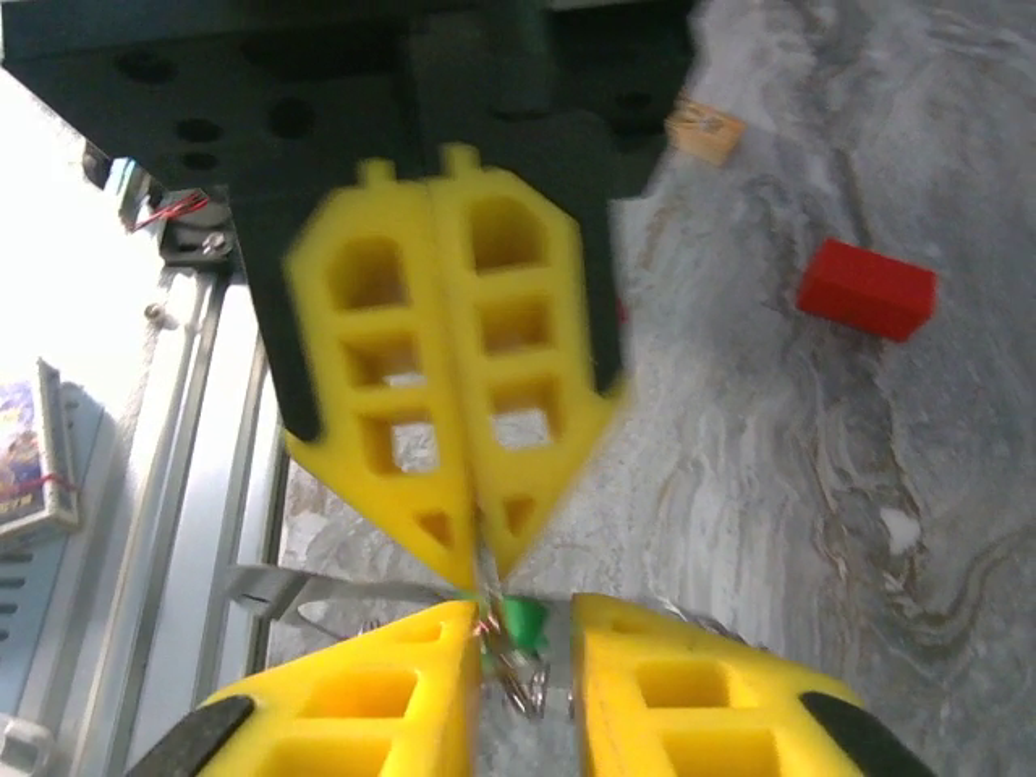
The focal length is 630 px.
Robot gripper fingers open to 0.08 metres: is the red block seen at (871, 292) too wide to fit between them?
No
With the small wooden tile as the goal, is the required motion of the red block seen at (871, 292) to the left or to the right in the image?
Left
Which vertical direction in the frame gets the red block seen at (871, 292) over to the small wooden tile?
Up
